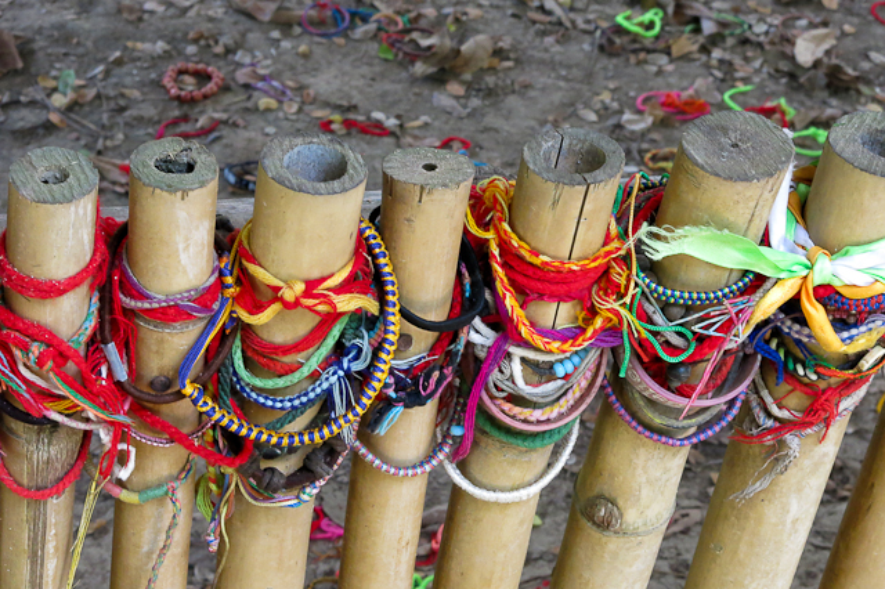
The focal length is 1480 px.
What is the real-world size of the red bracelet at x=194, y=71 at its longest?
0.08 m.
How far from the camera would you say the white bracelet at x=522, y=491 is?
0.78 m.
Camera distance of the red bracelet at x=194, y=71?
1.83 m.
